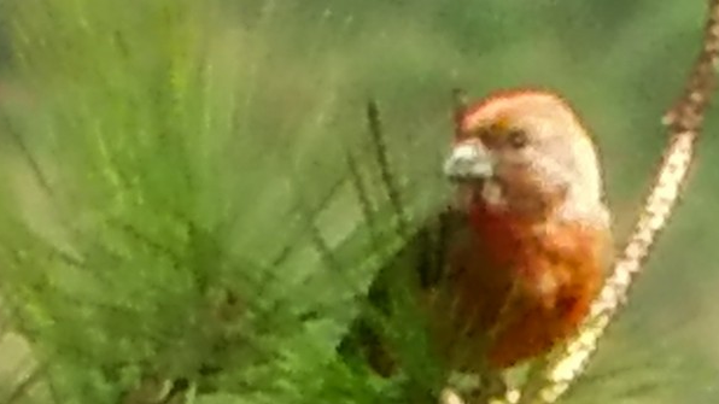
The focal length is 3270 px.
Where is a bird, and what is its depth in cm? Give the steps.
Pixel: (498, 243)
Endpoints: (391, 373), (576, 115)
Span in pixels = sqrt((576 - 391)^2 + (373 - 115)^2) = 317 px
Physical span ≈ 9.0 cm
Distance from the camera = focal length * physical span / span in pixels = 3270 * 9.0 / 317 = 92.8 cm
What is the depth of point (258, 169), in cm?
98.9
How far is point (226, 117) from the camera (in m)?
0.992
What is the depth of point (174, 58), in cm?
98.1
